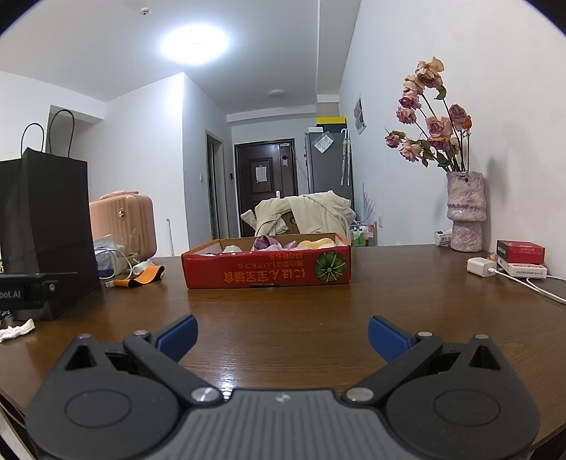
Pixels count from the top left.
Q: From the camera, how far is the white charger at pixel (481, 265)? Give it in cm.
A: 42.0 cm
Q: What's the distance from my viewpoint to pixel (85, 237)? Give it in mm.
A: 507 mm
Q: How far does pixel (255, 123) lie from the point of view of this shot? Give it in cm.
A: 458.7 cm
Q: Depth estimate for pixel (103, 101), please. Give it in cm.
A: 262.1 cm
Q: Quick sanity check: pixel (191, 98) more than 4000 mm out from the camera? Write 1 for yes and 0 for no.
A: 0
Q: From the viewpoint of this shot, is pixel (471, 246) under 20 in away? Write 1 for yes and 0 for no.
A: 0
